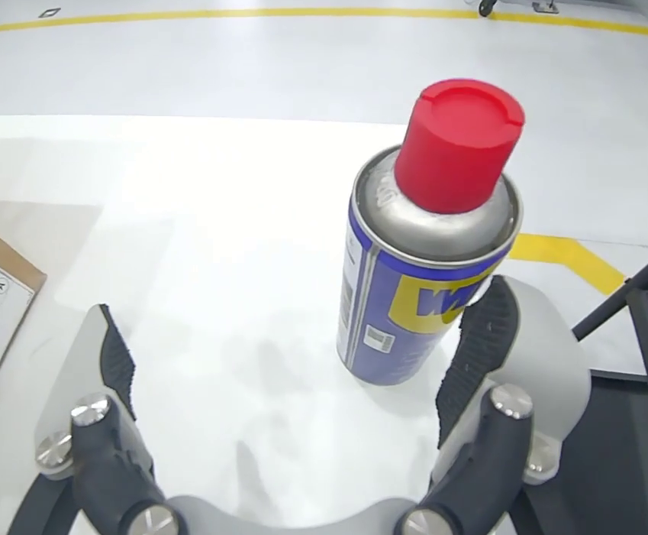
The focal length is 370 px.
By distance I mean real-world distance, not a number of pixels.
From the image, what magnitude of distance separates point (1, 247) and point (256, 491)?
26.8cm

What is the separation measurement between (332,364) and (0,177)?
1.445 feet

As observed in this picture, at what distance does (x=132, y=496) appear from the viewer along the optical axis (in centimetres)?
6.1

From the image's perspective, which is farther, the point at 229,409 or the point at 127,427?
the point at 229,409

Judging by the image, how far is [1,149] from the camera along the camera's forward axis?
421mm

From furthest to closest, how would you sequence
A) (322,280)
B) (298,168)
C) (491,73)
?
1. (491,73)
2. (298,168)
3. (322,280)

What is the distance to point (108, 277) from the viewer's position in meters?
0.310

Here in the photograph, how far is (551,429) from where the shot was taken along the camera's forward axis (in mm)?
80

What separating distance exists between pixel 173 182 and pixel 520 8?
2393mm

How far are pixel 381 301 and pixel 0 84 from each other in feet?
8.665

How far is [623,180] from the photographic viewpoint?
1.237m

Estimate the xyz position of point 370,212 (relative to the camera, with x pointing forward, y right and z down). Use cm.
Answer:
(13.8, 1.6, -2.0)

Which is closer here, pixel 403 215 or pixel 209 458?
pixel 403 215

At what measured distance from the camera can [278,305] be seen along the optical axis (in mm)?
290

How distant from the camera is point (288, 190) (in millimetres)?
355

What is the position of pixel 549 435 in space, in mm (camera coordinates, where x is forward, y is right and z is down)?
(80, 50, 37)

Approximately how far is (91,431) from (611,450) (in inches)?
38.14

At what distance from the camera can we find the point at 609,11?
191.7cm

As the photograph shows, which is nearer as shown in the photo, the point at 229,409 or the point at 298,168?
the point at 229,409

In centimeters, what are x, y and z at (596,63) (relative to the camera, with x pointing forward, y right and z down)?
(163.8, 122.8, -92.4)

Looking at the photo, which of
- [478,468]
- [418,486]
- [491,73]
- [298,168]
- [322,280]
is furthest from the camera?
[491,73]

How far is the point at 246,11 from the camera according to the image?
2094 millimetres

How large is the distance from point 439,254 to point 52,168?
0.453m
